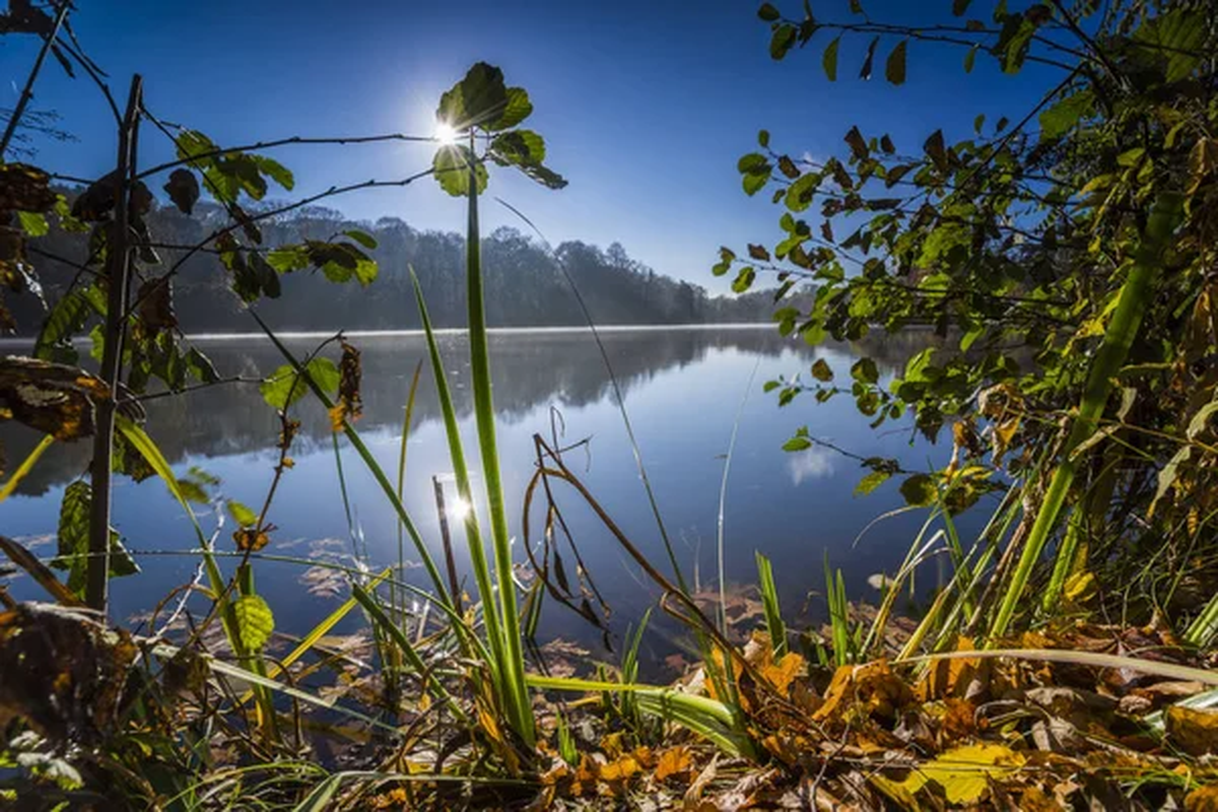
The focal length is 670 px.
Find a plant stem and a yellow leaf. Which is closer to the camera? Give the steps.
Plant stem: at (490, 471), depth ≈ 73.0 cm
Yellow leaf: at (967, 772), depth ≈ 58.2 cm
Compare the depths: 58.2 < 73.0
Answer: yellow leaf
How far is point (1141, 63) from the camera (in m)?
0.863
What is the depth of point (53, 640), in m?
0.417
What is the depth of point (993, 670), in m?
0.736
